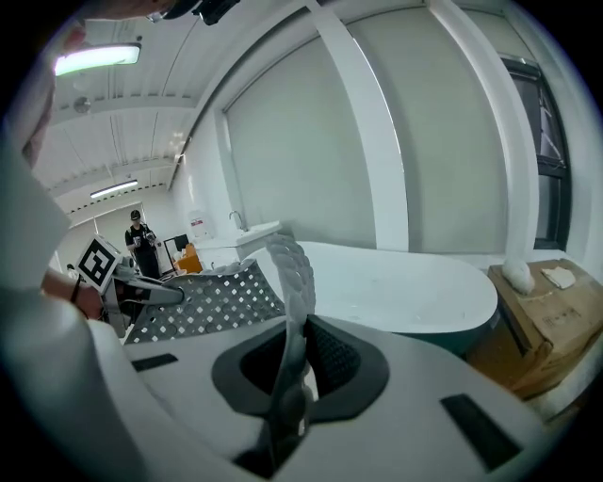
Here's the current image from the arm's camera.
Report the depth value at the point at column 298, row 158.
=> 1159 mm.
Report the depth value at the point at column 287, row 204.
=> 1382 mm.
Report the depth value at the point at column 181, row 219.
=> 3489 mm.
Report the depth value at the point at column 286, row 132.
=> 1116 mm.
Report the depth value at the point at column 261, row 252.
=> 974 mm.
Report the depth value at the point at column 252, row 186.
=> 1567 mm.
